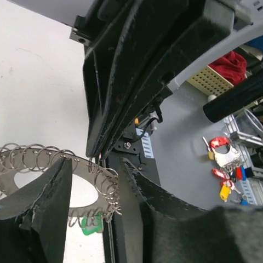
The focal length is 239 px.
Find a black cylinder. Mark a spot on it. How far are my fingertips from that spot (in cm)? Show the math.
Where the fingertips would meet: pixel (94, 162), depth ≈ 14.9 cm
Black cylinder: pixel (245, 94), depth ≈ 67.0 cm
Forward = object depth - fingertip depth = 67.0 - 14.9 = 52.1 cm
Right of the fingertips ≈ 42.3 cm
Down from the fingertips ≈ -13.0 cm
Total distance = √(forward² + right² + down²) = √(52.1² + 42.3² + (-13.0)²) = 68.4 cm
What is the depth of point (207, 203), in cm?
56.4
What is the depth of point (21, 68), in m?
0.464
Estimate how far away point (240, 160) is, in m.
0.728
